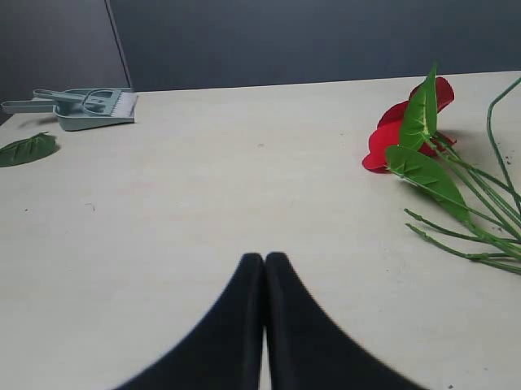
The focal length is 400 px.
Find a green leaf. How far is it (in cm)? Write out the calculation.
Location: (35, 148)
Edge pixels: (24, 140), (31, 161)
Apparent size = √((31 - 24)² + (161 - 140)²) = 22 px
Physical size ≈ 2.9 cm
Depth = focal length · physical size / apparent size = 400 · 2.9 / 22 = 52.7 cm
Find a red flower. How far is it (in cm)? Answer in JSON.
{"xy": [384, 137], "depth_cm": 44.0}
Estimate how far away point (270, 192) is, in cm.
42.1
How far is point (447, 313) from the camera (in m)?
0.290
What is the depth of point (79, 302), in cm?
31.4
